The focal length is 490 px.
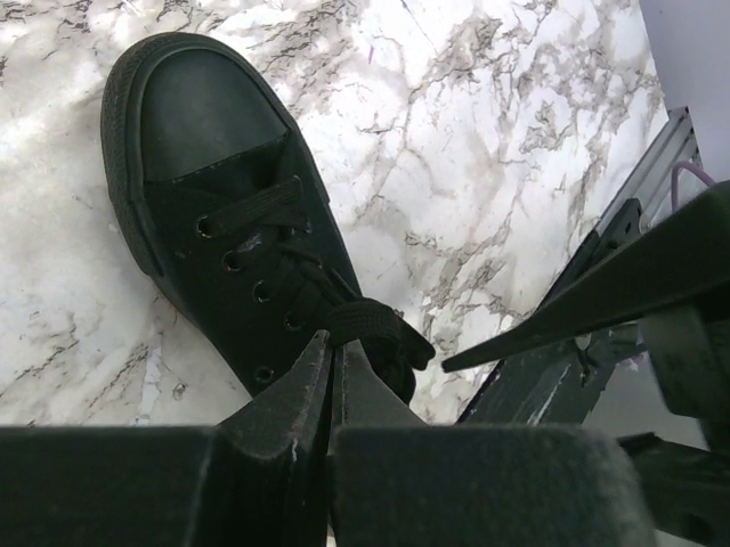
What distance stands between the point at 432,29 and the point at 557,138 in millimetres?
168

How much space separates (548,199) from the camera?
423 millimetres

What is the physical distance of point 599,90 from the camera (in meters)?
0.49

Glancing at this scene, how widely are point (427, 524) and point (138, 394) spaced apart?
7.98 inches

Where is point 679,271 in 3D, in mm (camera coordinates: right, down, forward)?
(77, 0, 121)

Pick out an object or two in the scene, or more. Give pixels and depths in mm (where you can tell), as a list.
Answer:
- black lace (391, 324)
- shoe (216, 182): 180 mm

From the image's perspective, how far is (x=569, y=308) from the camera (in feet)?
0.50

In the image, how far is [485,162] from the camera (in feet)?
1.20

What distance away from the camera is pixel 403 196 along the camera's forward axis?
1.012 feet

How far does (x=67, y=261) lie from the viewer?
0.19 metres

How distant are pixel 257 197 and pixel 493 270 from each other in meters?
0.23

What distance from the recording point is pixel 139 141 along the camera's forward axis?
0.560 ft

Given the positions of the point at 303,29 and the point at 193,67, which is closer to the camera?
the point at 193,67

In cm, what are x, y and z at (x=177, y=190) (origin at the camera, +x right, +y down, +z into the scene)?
(-6.7, -2.9, 17.5)

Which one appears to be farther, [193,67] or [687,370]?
[193,67]

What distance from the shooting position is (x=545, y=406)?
40.6cm

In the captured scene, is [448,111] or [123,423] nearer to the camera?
[123,423]

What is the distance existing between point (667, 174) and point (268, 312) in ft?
1.96
